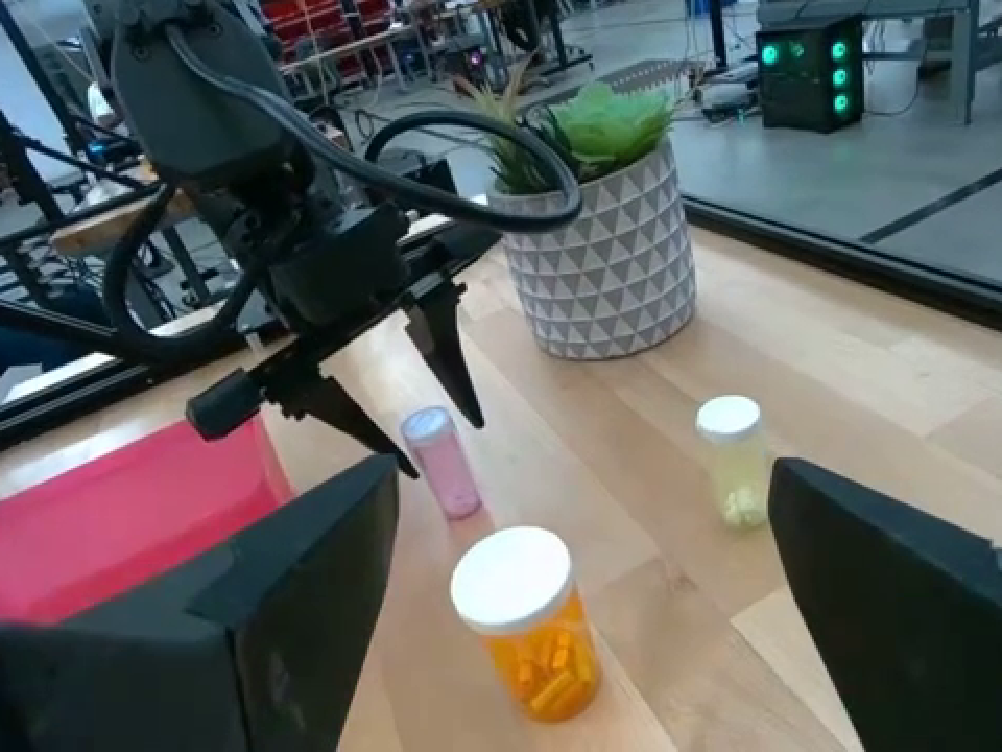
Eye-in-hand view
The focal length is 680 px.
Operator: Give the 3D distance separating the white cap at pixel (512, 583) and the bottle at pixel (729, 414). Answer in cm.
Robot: approximately 12.3cm
